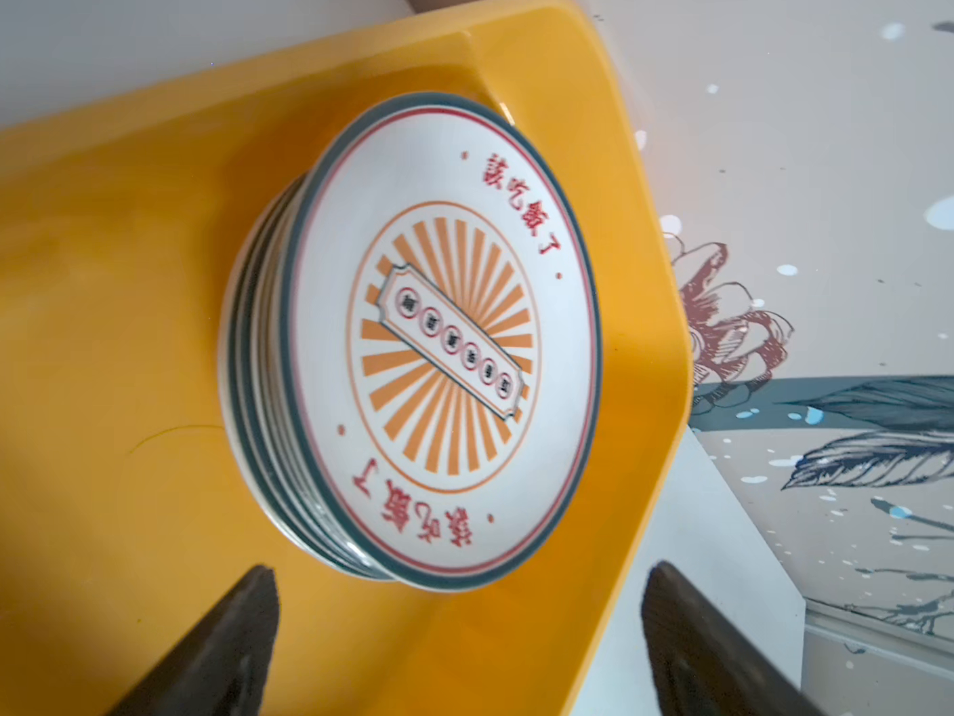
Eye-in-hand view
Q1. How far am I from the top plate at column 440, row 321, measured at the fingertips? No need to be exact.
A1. 10 cm

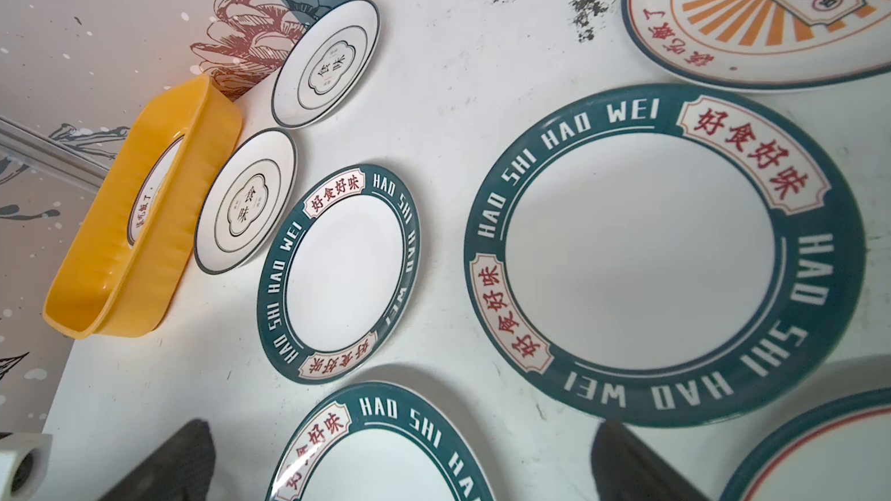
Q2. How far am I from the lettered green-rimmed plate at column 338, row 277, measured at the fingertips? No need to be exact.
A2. 25 cm

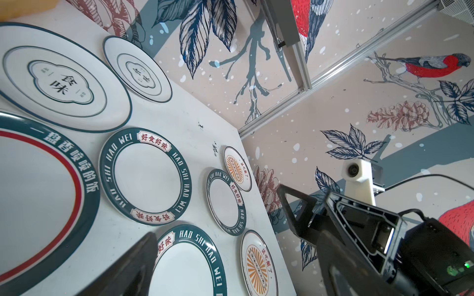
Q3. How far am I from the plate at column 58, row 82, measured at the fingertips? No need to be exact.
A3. 35 cm

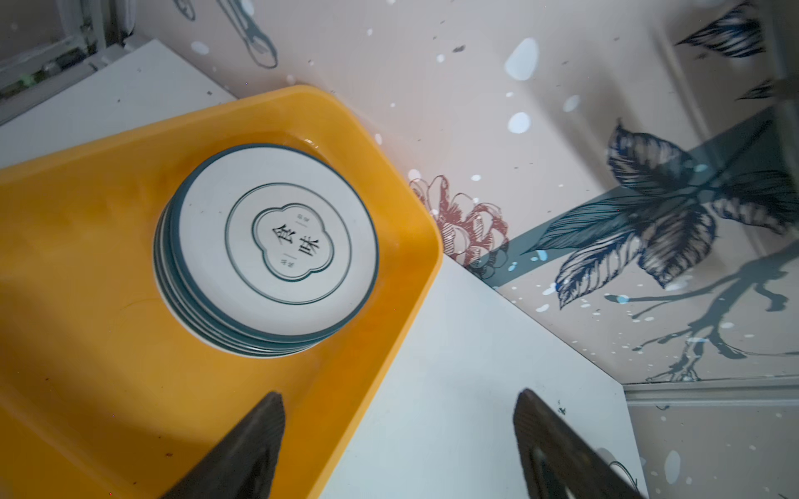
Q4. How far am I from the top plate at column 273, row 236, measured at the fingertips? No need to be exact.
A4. 21 cm

